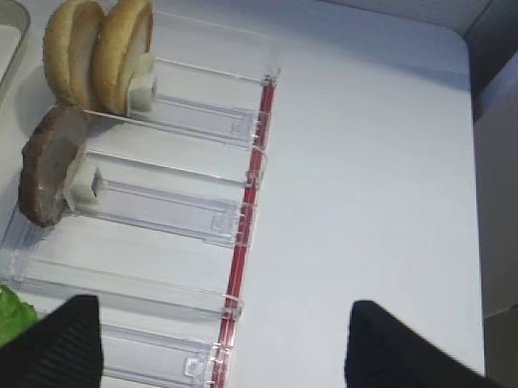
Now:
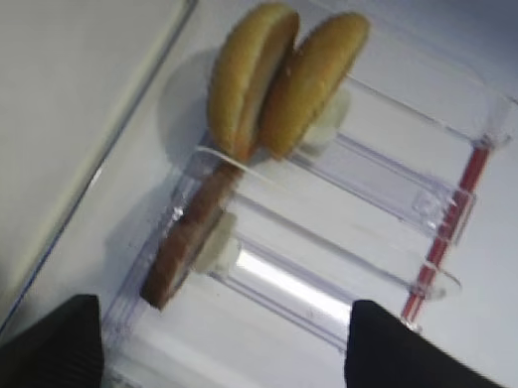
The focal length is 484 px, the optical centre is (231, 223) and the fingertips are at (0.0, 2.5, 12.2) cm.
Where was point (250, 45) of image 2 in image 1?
[64, 18]
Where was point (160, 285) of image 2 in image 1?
[31, 185]
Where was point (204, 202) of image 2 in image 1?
[51, 118]
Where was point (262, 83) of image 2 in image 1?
[85, 52]
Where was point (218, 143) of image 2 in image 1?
[59, 95]
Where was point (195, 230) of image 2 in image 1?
[47, 135]
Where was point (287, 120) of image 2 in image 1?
[105, 64]
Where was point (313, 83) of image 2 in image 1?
[117, 34]
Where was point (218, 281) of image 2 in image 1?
[94, 218]
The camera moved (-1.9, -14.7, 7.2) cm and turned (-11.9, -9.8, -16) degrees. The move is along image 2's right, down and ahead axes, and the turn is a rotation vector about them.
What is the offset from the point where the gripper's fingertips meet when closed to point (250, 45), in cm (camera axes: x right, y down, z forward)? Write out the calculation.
Match in image 1: (64, 18)
Lens distortion: small
With the camera's turn undone = (64, 18) rotated by (11.9, 9.8, 16) degrees = (219, -135)
Shift in y = -135 - 45 = -180 px
Pixels from centre = -135 - 223 = -358 px
Depth = (focal length * move down - pixels from centre * move ahead) / shift = (484 * (-14.7) - (-358) * 7.2) / (-180) = (-7114.8 - (-2577.6)) / (-180) = -4537.2 / (-180) = 25.2 cm
Right of the camera = (x - centre x) * depth / focal length = (250 - 231) * 25.2 / 484 = 1.0 cm
Down from the camera = (y - centre y) * depth / focal length = (45 - 223) * 25.2 / 484 = -9.3 cm
From the fingertips = (right, down, depth) - fingertips = (1.0, -9.3, 25.2) - (0.0, 2.5, 12.2) = (1.0, -11.8, 13.0) cm
Is that point where the fingertips would close? no
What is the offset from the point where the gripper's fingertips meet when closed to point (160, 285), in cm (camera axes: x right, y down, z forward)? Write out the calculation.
Match in image 1: (31, 185)
Lens distortion: small
With the camera's turn undone = (31, 185) rotated by (11.9, 9.8, 16) degrees = (146, 43)
Shift in y = 43 - 285 = -242 px
Pixels from centre = 43 - 223 = -180 px
Depth = (focal length * move down - pixels from centre * move ahead) / shift = (484 * (-14.7) - (-180) * 7.2) / (-242) = (-7114.8 - (-1296)) / (-242) = -5818.8 / (-242) = 24.0 cm
Right of the camera = (x - centre x) * depth / focal length = (160 - 231) * 24.0 / 484 = -3.5 cm
Down from the camera = (y - centre y) * depth / focal length = (285 - 223) * 24.0 / 484 = 3.1 cm
From the fingertips = (right, down, depth) - fingertips = (-3.5, 3.1, 24.0) - (0.0, 2.5, 12.2) = (-3.5, 0.6, 11.8) cm
Is that point where the fingertips would close? no
